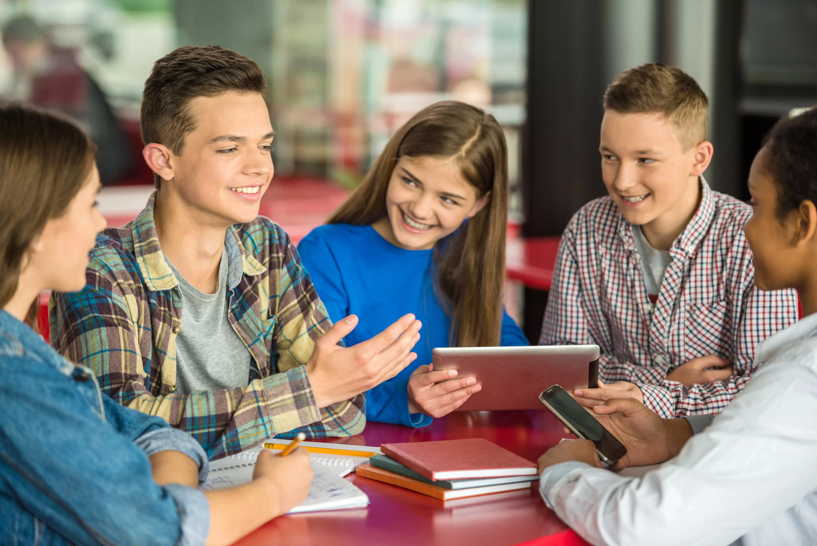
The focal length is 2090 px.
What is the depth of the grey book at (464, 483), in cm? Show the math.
Edge pixels: (369, 458), (536, 480)
Actual size ≈ 21.4 cm
Size in pixels = √((536 - 369)² + (480 - 458)²) = 168 px
Depth = focal length × actual size / size in pixels = 2090 × 21.4 / 168 = 266.2 cm
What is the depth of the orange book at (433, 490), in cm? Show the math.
Edge pixels: (355, 468), (528, 487)
Actual size ≈ 22.0 cm
Size in pixels = √((528 - 355)² + (487 - 468)²) = 174 px
Depth = focal length × actual size / size in pixels = 2090 × 22.0 / 174 = 264.3 cm
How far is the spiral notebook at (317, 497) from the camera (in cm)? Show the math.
Edge pixels: (209, 471), (368, 497)
Actual size ≈ 20.4 cm
Size in pixels = √((368 - 209)² + (497 - 471)²) = 161 px
Depth = focal length × actual size / size in pixels = 2090 × 20.4 / 161 = 264.8 cm
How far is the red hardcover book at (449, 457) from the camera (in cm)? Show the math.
Edge pixels: (381, 446), (537, 471)
Actual size ≈ 20.2 cm
Size in pixels = √((537 - 381)² + (471 - 446)²) = 158 px
Depth = focal length × actual size / size in pixels = 2090 × 20.2 / 158 = 267.2 cm
